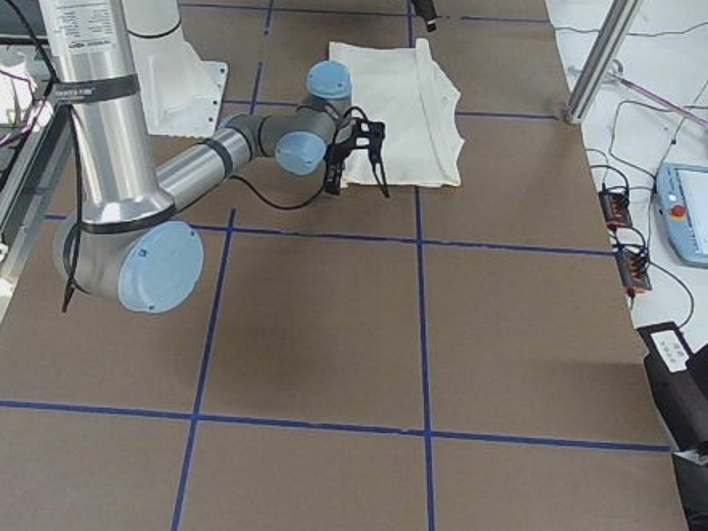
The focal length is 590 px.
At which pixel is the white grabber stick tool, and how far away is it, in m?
(615, 71), 1.666 m
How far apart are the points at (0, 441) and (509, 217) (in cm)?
106.1
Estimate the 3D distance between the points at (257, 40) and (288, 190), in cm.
54.9
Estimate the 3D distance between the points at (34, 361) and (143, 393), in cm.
21.5
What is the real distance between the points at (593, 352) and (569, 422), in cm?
15.2
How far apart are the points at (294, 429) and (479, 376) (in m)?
0.34
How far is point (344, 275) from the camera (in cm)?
118.4
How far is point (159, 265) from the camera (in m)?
0.70
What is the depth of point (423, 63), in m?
1.54
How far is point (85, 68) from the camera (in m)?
0.63
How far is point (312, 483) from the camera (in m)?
0.96
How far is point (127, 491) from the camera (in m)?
0.95
